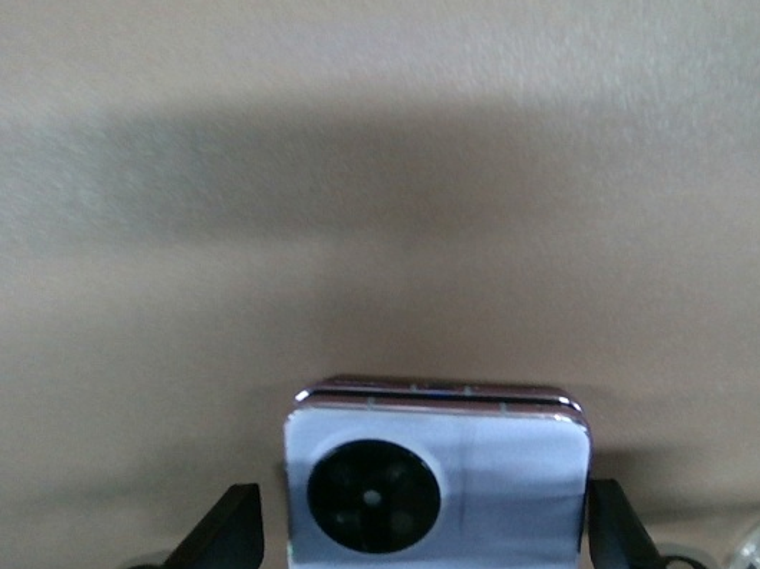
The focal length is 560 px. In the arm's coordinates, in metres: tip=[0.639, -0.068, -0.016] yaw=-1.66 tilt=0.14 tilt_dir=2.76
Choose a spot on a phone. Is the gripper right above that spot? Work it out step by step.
Phone: pixel (438, 493)
Going straight down, the gripper lands at: (425, 490)
Offset right in the image ~ 0.006 m
Offset up in the image ~ 0.015 m
Image right, in the arm's axes = (cos(yaw), sin(yaw)) = (cos(-1.66), sin(-1.66)) = (-0.089, -0.996)
Image up, in the arm's axes = (-sin(yaw), cos(yaw)) = (0.996, -0.089)
Move = offset right * image right + offset up * image up = 0.006 * (-0.089, -0.996) + 0.015 * (0.996, -0.089) = (0.014, -0.007) m
New position = tip + move = (0.639, -0.068) + (0.014, -0.007) = (0.653, -0.075) m
Length of the move = sqrt(0.014**2 + (-0.007)**2) = 0.016 m
Lined up (within 0.02 m)? 0.016 < 0.02, so yes
